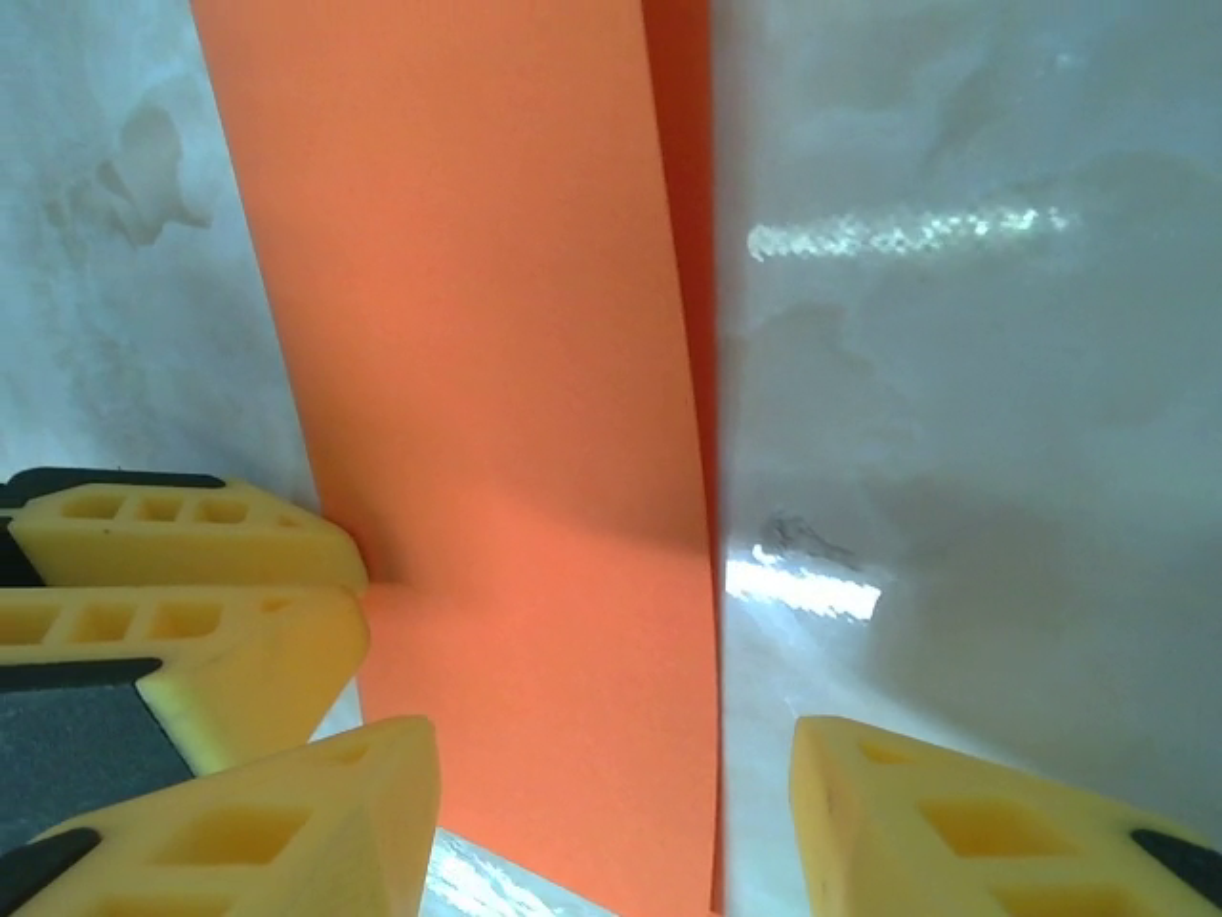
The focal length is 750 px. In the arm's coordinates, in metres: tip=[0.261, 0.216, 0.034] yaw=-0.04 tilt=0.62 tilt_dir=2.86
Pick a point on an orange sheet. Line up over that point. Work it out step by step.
Orange sheet: at (447, 163)
Spot straight below the gripper: (713, 656)
Gap right in the picture ≈ -0.046 m
Gap up in the picture ≈ 0.071 m
Picture right, in the arm's axes = (cos(yaw), sin(yaw)) = (cos(-0.04), sin(-0.04)) = (0.999, -0.040)
Picture up, in the arm's axes = (-sin(yaw), cos(yaw)) = (0.040, 0.999)
Move = gap right × picture right + gap up × picture up = -0.046 × (0.999, -0.040) + 0.071 × (0.040, 0.999) = (-0.043, 0.073) m
Goal = tip + move = (0.261, 0.216) + (-0.043, 0.073) = (0.218, 0.289) m
Distance to move = √((-0.043)² + 0.073²) = 0.085 m
Already lined up (within 0.02 m)? 0.085 ≥ 0.02, so no
